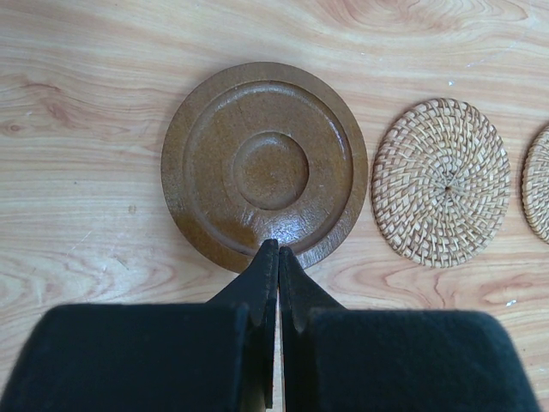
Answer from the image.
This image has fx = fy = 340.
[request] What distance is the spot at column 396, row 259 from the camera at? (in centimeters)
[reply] 21.0
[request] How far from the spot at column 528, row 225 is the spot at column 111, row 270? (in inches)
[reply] 10.9
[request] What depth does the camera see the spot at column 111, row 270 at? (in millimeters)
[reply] 162
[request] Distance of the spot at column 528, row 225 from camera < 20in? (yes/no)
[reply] Yes.
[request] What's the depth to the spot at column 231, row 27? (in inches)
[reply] 6.7
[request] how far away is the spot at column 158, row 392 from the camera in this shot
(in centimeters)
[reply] 2.9
